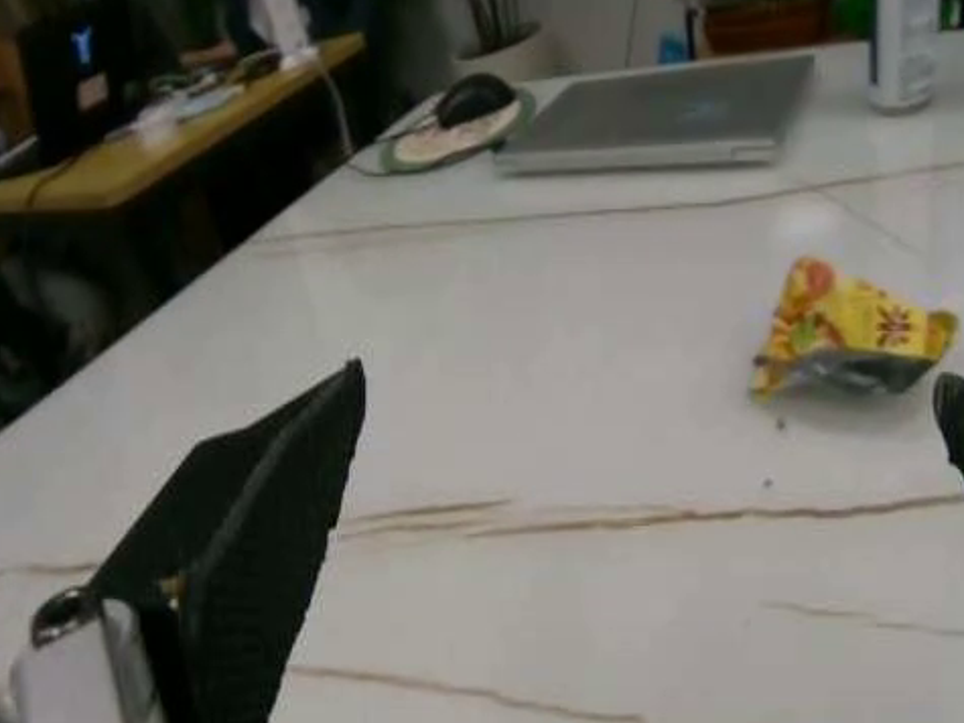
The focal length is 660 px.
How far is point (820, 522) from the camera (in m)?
0.317
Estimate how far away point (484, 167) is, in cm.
76.8
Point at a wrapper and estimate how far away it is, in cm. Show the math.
Location: (849, 332)
Edges: (772, 322), (917, 380)
Size in pixels = sqrt((917 - 772)^2 + (380 - 322)^2) = 156 px
True size ≈ 8.8 cm
Depth = focal length * true size / size in pixels = 660 * 8.8 / 156 = 37.2 cm
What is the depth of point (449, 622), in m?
0.331
